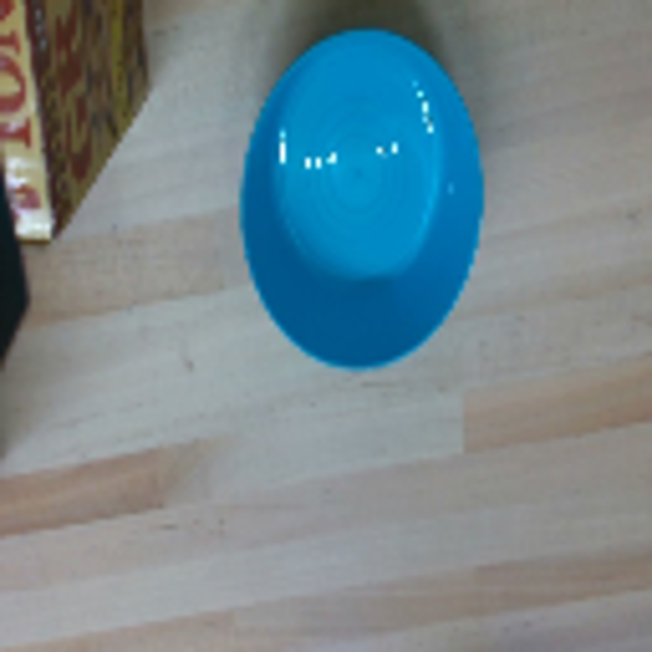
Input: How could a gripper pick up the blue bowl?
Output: Pinch it by the rim.
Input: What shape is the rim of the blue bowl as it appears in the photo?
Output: The rim looks like an oval.
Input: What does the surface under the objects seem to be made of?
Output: It seems to be made of light wood, or something with a wood-look finish.
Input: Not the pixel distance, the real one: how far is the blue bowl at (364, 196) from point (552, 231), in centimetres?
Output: Approximately 10.4 cm.
